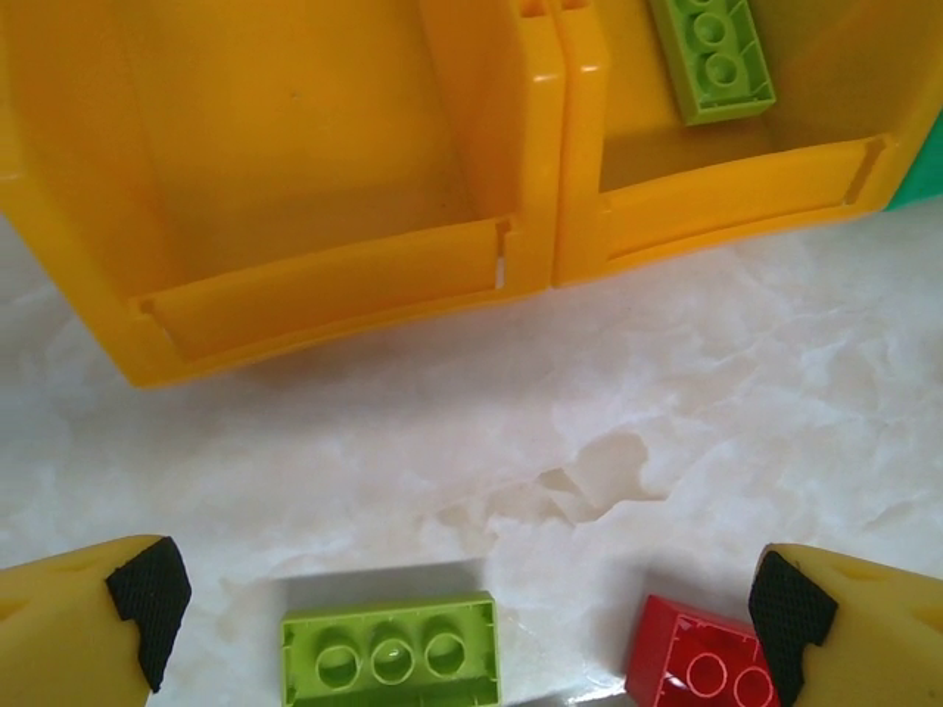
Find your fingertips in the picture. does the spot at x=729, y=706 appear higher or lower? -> lower
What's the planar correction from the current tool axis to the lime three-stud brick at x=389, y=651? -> left by 0.023m, then down by 0.084m
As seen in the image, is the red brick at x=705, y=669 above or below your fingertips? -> below
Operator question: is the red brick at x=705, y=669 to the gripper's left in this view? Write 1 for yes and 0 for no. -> 0
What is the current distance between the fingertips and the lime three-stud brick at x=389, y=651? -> 0.099m
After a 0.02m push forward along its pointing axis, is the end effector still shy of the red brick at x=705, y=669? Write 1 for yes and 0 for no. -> 1
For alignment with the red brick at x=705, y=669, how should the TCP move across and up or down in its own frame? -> right by 0.074m, then down by 0.091m
